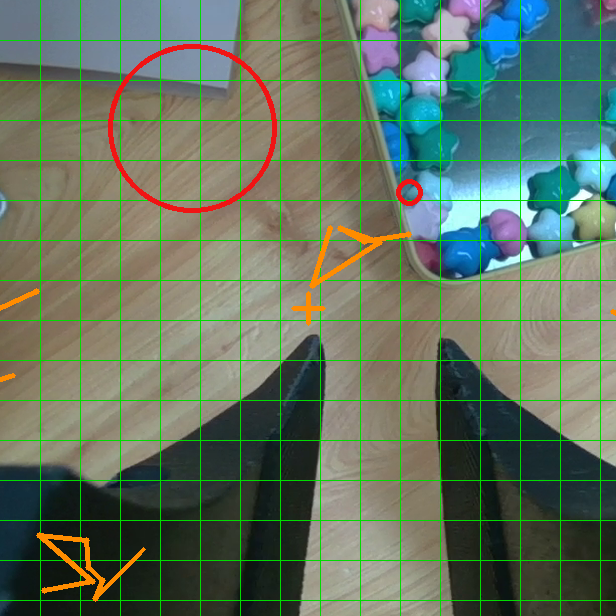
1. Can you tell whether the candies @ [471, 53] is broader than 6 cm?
Nope
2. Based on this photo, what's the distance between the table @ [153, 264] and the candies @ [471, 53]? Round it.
20 cm
